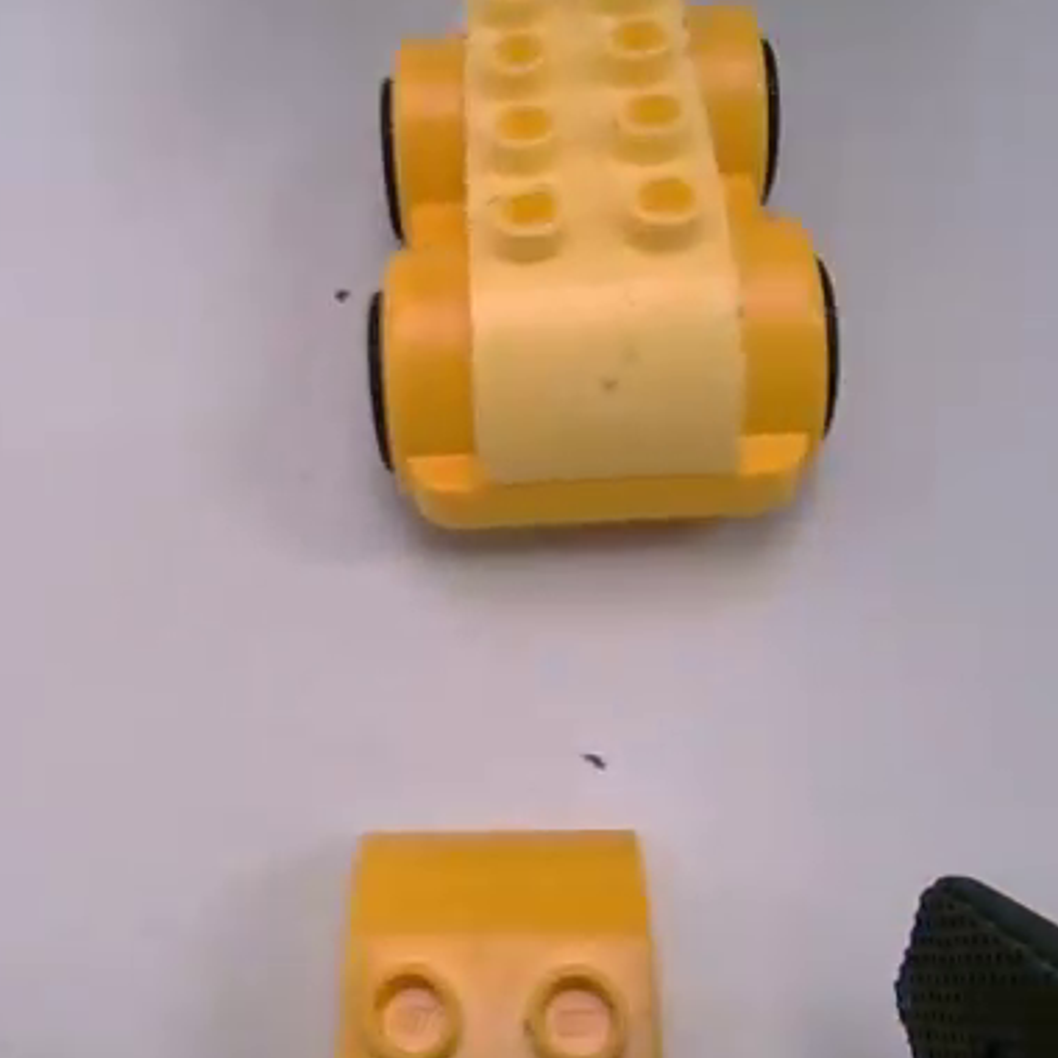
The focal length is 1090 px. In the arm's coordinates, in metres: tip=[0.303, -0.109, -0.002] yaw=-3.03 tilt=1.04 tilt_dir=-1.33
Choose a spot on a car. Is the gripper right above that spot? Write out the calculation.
Car: at (608, 374)
Going straight down, the gripper lands at: (411, 972)
Offset right in the image: about 0.026 m
Offset up in the image: about 0.065 m
Image right, in the arm's axes = (cos(yaw), sin(yaw)) = (cos(-3.03), sin(-3.03)) = (-0.994, -0.111)
Image up, in the arm's axes = (-sin(yaw), cos(yaw)) = (0.111, -0.994)
Move = offset right * image right + offset up * image up = 0.026 * (-0.994, -0.111) + 0.065 * (0.111, -0.994) = (-0.019, -0.067) m
Goal = tip + move = (0.303, -0.109) + (-0.019, -0.067) = (0.284, -0.176) m
Length of the move = sqrt((-0.019)^2 + (-0.067)^2) = 0.070 m
Lined up (within 0.02 m)? 0.070 >= 0.02, so no
